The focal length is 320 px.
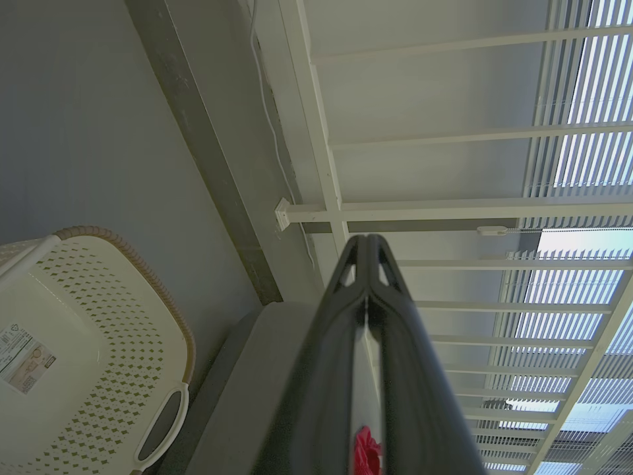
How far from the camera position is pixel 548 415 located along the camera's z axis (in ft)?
4.608

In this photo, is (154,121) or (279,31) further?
(279,31)

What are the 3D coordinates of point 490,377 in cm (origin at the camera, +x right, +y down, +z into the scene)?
(76.9, 62.2, 135.0)

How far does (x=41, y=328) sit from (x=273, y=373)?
35.3 cm

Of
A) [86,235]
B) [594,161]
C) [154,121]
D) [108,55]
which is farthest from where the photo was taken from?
[594,161]

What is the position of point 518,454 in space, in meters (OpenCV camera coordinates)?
(1.192, 1.296, 1.773)

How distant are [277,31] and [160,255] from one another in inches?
24.37

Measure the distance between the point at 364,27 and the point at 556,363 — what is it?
1392 mm

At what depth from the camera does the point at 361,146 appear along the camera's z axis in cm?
75.0

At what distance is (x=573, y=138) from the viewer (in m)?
0.709

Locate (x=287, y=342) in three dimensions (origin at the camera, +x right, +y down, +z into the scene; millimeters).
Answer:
(-56, 214, 672)

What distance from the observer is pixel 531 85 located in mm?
743

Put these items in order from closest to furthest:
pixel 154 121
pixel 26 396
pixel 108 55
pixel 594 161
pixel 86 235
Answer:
pixel 86 235 < pixel 26 396 < pixel 108 55 < pixel 154 121 < pixel 594 161

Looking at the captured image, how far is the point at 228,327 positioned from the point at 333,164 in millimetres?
473

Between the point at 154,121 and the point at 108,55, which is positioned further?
the point at 154,121

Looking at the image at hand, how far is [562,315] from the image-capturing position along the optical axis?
100.9 cm

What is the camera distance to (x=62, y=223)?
464 millimetres

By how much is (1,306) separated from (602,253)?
1.308 metres

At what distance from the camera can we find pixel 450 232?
0.999 m

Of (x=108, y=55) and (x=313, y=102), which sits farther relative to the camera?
(x=313, y=102)

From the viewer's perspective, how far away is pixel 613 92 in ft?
2.063

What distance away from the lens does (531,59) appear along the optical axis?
710 millimetres

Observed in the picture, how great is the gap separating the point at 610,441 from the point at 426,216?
6.448ft
